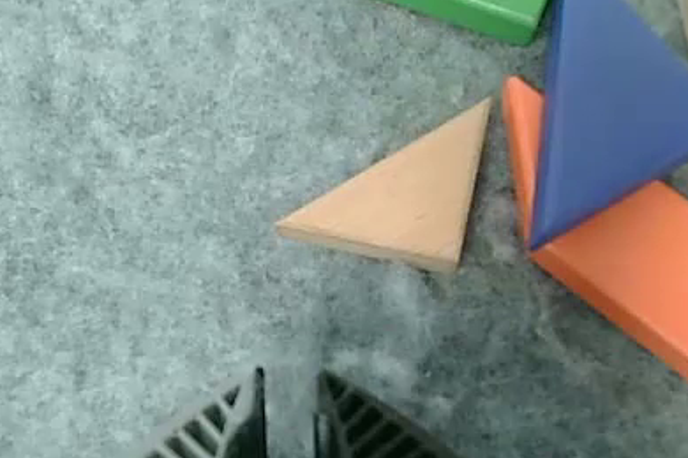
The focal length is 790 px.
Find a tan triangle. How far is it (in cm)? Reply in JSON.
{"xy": [397, 201], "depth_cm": 14.7}
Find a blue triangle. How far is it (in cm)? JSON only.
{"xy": [616, 88], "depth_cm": 14.7}
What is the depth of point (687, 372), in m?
0.142
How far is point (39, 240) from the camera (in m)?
0.162
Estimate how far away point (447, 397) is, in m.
0.150
